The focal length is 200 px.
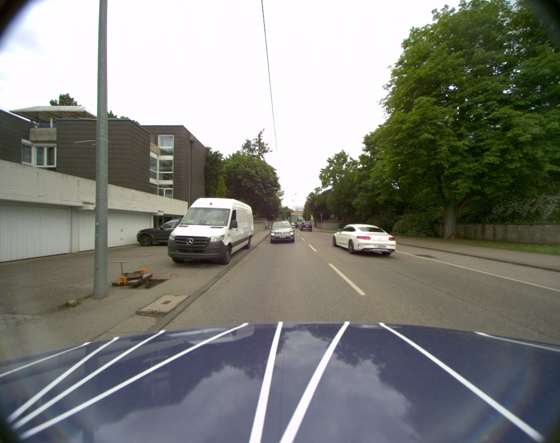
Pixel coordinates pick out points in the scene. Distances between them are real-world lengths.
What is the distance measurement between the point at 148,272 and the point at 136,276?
1273 millimetres

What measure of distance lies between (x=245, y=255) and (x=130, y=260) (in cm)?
479

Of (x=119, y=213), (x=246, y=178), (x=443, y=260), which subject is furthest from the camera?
(x=246, y=178)

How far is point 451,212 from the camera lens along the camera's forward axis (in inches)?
603

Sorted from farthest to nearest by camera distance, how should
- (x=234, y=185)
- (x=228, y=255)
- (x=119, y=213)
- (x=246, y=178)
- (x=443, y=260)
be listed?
1. (x=234, y=185)
2. (x=246, y=178)
3. (x=119, y=213)
4. (x=443, y=260)
5. (x=228, y=255)

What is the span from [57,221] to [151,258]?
440cm

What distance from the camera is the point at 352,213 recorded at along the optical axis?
32884mm

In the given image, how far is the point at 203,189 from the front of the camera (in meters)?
23.4

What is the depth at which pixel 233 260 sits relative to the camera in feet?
28.2

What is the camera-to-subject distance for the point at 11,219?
7.15 m

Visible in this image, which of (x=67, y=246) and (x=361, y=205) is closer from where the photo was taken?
(x=67, y=246)

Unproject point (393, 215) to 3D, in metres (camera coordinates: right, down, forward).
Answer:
(14.81, -1.08, 25.85)

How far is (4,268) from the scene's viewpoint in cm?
668

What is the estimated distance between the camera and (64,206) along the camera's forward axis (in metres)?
8.33

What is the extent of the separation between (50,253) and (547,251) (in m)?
23.4

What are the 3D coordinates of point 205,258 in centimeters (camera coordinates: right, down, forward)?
(-241, 112, 627)

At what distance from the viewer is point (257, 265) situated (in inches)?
302

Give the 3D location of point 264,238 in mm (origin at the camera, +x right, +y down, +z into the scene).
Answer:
(-1615, 1486, 19533)

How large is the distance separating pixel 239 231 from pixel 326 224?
3505cm

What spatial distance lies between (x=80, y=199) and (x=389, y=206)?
91.9 feet

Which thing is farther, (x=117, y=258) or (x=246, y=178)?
(x=246, y=178)

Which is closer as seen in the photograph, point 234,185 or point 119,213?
point 119,213

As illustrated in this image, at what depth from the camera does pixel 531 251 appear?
33.2ft
